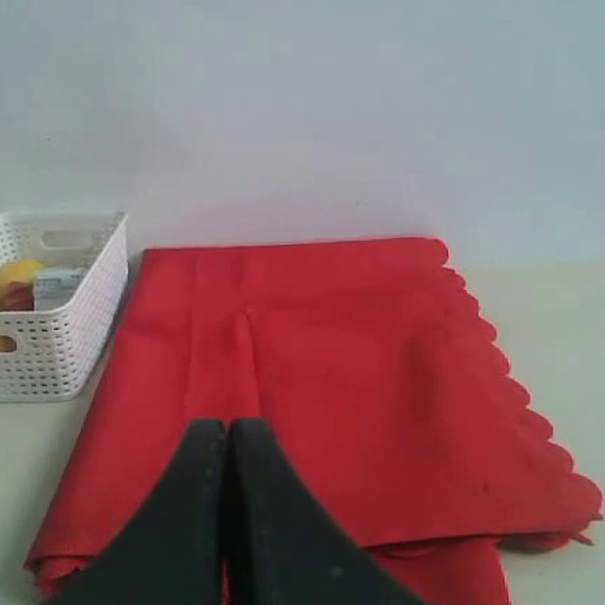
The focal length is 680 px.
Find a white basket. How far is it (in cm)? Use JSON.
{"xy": [50, 365], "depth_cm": 53.5}
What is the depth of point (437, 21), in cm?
59.5
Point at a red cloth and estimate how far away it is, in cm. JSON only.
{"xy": [355, 344], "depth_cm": 57.0}
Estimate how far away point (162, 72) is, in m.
0.631
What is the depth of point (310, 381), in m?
0.530
